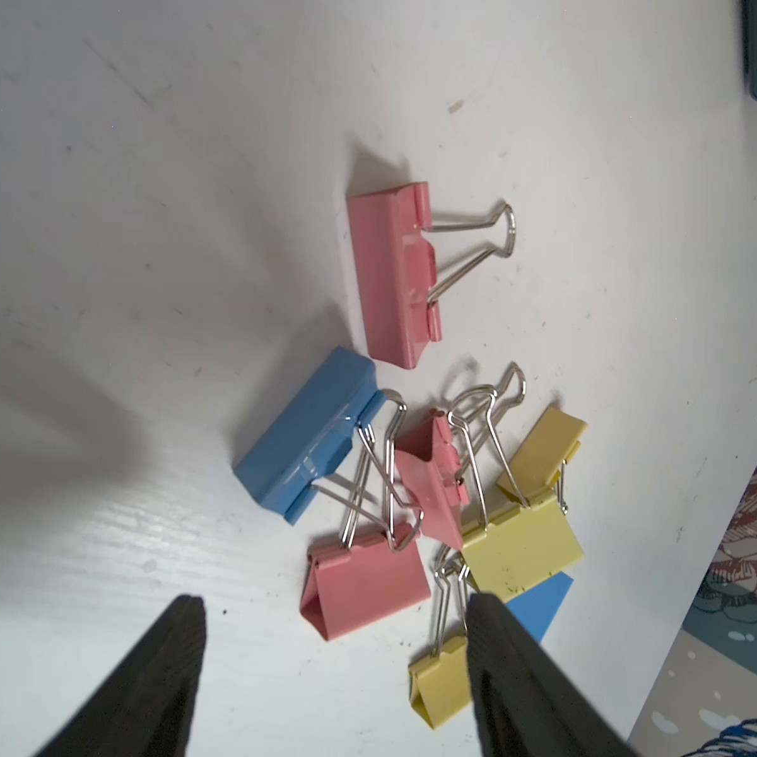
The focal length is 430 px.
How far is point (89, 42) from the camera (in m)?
0.088
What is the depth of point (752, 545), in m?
0.584
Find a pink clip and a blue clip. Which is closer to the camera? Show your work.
Pink clip: at (364, 590), depth: about 16.0 cm
Blue clip: at (310, 436), depth: about 12.6 cm
Compare the depths: 12.6 < 16.0
Closer to the camera: blue clip
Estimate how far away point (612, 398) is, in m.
0.269
